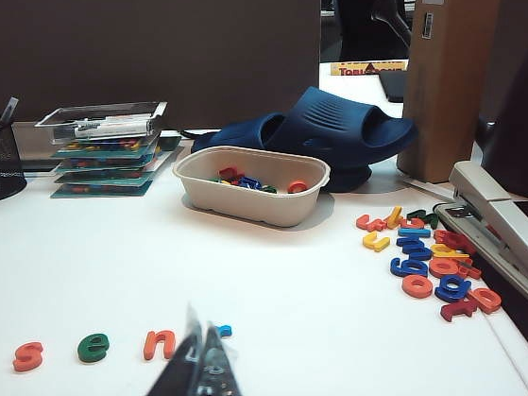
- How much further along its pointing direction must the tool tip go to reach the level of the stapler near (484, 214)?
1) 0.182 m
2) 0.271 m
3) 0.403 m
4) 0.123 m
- 2
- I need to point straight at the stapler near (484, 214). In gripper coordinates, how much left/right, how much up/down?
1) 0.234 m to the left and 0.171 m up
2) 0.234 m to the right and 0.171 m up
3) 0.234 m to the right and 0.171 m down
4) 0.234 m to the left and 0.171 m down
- 3
